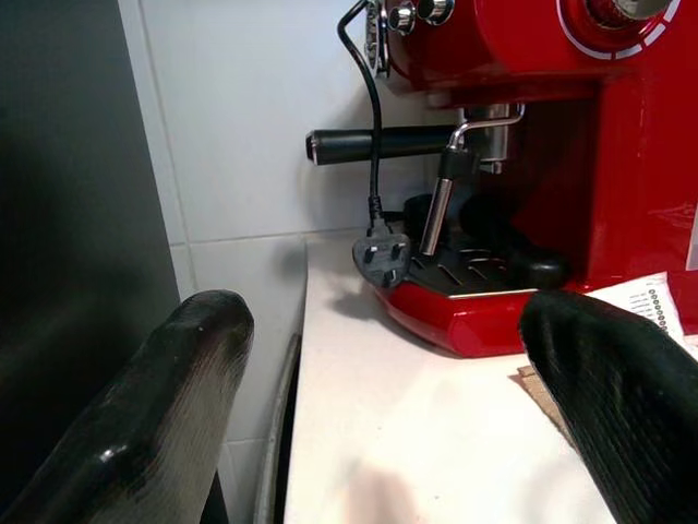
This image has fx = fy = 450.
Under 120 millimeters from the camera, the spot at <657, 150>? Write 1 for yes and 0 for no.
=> 0
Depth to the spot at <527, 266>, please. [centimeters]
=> Approximately 32.8 centimeters.
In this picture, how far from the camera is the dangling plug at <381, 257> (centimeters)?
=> 34.7 centimeters.
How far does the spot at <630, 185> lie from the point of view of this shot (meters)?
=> Its depth is about 0.290 meters.
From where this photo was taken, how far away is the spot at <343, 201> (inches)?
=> Looks like 20.6 inches.
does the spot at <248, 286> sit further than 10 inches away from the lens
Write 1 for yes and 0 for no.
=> 1
